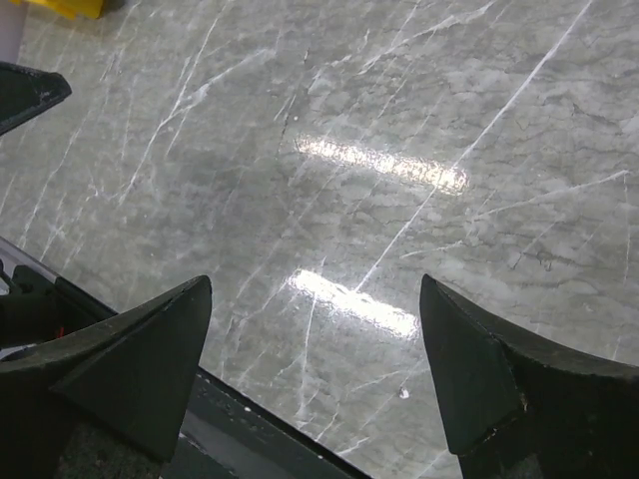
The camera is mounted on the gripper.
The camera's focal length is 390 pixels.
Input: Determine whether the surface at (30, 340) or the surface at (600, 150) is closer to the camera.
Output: The surface at (600, 150).
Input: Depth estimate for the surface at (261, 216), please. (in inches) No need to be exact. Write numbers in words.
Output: Fourteen inches.
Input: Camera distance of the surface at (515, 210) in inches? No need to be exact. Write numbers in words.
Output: Ten inches.
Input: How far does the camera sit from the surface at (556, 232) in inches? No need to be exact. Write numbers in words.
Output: Ten inches.
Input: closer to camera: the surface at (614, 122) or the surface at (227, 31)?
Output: The surface at (614, 122).
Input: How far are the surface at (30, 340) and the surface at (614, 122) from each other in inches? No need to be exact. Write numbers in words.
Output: Twenty-four inches.
